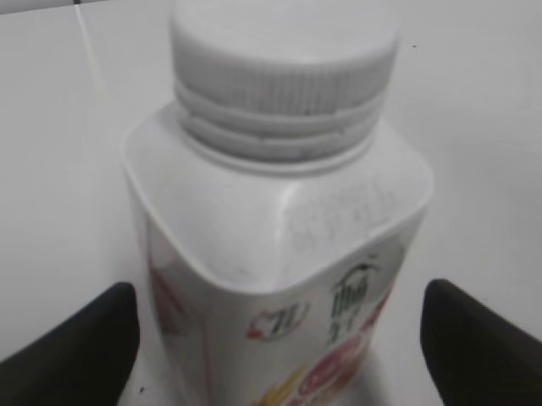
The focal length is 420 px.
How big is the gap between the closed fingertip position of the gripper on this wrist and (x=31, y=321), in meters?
0.09

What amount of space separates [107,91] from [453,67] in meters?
0.23

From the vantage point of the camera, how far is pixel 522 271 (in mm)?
170

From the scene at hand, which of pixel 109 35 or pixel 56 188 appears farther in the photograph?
pixel 109 35

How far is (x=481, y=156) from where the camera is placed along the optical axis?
220mm

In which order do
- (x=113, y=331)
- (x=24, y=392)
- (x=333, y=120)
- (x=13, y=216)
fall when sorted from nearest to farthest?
1. (x=24, y=392)
2. (x=113, y=331)
3. (x=13, y=216)
4. (x=333, y=120)

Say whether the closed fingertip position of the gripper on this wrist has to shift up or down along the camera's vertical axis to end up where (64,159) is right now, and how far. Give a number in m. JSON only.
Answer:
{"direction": "up", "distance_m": 0.050}

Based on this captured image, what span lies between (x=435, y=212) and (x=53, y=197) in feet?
0.56

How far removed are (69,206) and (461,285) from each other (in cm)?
16.5

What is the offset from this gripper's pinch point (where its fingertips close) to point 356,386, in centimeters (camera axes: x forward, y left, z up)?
(1.5, -2.5, -2.8)

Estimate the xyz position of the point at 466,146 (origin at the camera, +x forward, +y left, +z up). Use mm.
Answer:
(225, -105, 23)

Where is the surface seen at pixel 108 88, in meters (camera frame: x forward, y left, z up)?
(0.249, 0.096, 0.060)

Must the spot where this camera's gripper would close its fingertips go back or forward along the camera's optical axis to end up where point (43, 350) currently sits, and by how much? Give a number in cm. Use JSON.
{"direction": "back", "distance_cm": 3.6}

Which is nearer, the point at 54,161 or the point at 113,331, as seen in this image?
the point at 113,331

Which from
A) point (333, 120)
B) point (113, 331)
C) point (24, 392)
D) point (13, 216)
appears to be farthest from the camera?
point (333, 120)

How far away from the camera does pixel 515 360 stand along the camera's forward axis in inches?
3.07

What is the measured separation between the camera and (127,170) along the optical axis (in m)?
0.20

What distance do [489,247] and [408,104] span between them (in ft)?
0.36

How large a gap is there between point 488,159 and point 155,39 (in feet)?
0.76

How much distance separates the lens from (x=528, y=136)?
23.4 centimetres

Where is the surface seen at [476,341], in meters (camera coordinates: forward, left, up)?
(0.091, -0.044, -0.033)

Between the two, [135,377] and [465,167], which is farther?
[465,167]

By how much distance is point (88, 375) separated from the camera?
0.300 feet

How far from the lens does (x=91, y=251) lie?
0.17 m

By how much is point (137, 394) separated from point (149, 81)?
186mm

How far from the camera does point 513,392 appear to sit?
7.8cm

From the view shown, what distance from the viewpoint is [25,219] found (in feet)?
0.57
